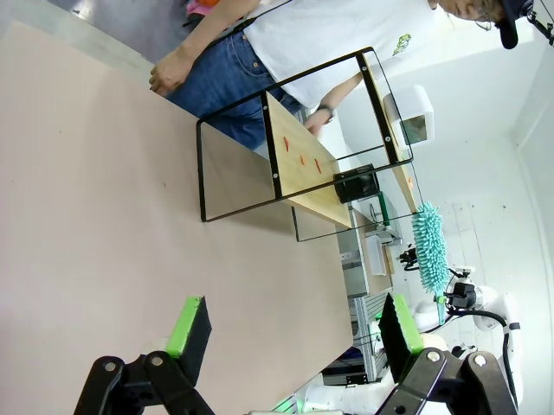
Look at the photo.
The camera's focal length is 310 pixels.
depth reading for the shelf @ (299, 165) - 57.2 cm.
range the surface at (66, 250) to the shelf @ (299, 165) - 41.4 cm.
depth of the surface at (168, 324) - 41.7 cm.
distant one of the surface at (120, 379), the surface at (66, 250) - The surface at (66, 250).
